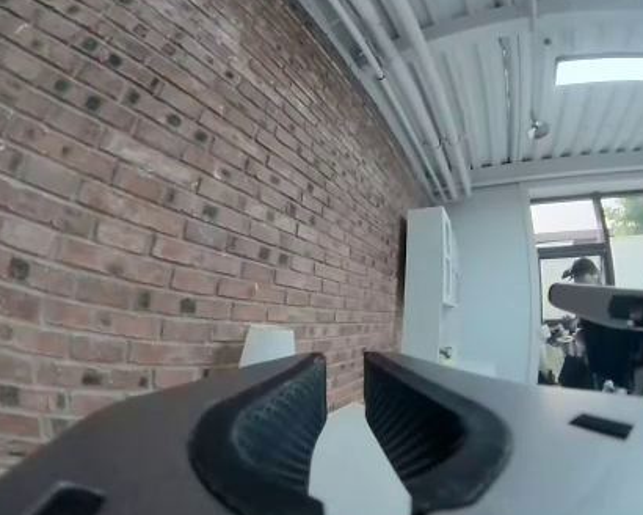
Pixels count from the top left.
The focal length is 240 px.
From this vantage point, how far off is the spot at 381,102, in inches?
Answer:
55.0 in, roughly.
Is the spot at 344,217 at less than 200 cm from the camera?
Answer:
Yep
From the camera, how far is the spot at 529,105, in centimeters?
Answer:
Estimated at 129.9 cm.
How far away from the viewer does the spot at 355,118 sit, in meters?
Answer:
It's about 1.168 m away.
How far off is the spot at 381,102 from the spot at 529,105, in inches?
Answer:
I'd say 53.2 in.
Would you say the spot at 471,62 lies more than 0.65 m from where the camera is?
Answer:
Yep
